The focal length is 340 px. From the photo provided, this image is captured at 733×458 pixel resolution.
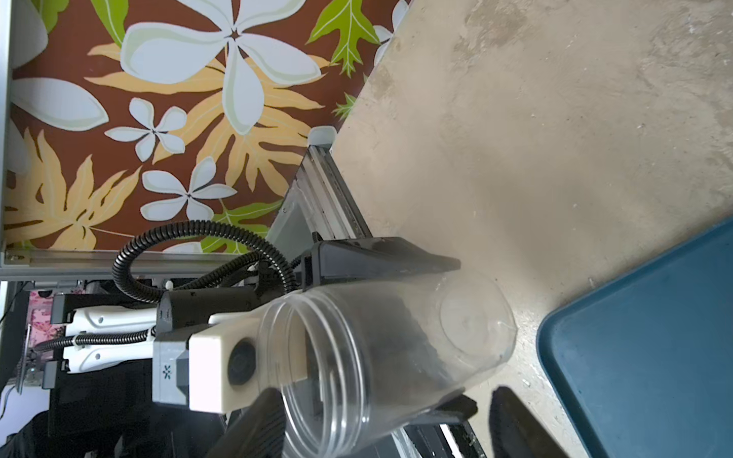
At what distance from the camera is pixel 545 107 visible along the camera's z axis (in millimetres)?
326

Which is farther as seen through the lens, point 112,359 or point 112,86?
point 112,86

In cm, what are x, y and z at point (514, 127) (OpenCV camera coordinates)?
(15.7, -10.0, 34.9)

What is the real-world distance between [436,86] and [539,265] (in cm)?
24.4

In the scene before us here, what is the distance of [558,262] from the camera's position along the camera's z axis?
1.018ft

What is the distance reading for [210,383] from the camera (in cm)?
14.9

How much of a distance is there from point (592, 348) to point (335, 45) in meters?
0.501

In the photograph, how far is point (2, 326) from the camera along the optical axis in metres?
0.709

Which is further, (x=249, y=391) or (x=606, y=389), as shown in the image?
(x=606, y=389)

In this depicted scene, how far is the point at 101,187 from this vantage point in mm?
531

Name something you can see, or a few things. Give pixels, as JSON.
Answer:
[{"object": "jar", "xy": [389, 357]}]

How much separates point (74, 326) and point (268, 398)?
36.7cm

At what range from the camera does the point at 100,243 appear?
60.0 cm

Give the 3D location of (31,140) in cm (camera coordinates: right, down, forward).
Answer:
(-42.2, -10.6, 44.9)

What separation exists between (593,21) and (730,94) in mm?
124

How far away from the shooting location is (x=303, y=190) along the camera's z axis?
65.5cm

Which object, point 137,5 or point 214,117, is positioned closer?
point 137,5

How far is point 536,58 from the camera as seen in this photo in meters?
0.334
